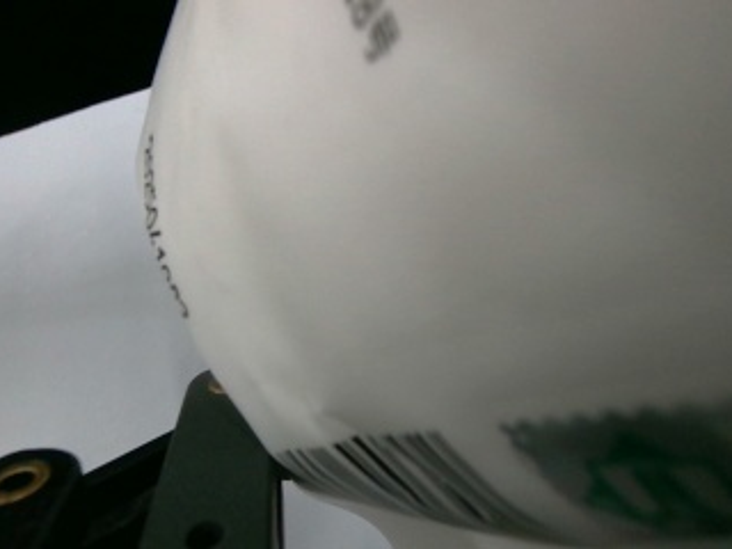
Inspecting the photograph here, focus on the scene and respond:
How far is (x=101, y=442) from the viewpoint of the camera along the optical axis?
0.495ft

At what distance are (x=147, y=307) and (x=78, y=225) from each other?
8.2 cm

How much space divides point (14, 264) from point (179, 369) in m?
0.117

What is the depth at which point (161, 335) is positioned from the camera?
0.584 ft

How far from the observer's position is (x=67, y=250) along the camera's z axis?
0.226 metres

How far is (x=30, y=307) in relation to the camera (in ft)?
0.662

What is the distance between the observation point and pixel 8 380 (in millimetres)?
175

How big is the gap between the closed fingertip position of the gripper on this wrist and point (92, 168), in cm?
24.3

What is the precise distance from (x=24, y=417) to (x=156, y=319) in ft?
0.161

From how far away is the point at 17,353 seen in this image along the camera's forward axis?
184mm

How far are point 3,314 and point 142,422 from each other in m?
0.094

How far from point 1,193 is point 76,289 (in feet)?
0.389

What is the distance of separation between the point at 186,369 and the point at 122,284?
60 millimetres

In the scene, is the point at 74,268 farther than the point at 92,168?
No

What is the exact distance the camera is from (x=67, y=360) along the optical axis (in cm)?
17.7

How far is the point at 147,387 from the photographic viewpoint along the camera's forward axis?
163 millimetres

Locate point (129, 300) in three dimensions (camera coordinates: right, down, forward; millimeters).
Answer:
(-91, 10, 194)

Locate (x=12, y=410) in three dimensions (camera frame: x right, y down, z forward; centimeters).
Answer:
(-11.4, 4.4, 16.5)

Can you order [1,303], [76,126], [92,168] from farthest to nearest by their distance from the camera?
[76,126] → [92,168] → [1,303]

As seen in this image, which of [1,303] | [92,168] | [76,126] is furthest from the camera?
[76,126]

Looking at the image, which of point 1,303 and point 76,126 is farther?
point 76,126

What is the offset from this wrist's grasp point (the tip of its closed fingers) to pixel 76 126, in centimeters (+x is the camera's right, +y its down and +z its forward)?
(-19.9, -10.1, 21.3)

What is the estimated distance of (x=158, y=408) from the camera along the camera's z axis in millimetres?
156

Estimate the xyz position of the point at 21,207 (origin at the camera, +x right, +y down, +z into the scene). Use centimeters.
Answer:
(-17.6, -3.5, 26.1)
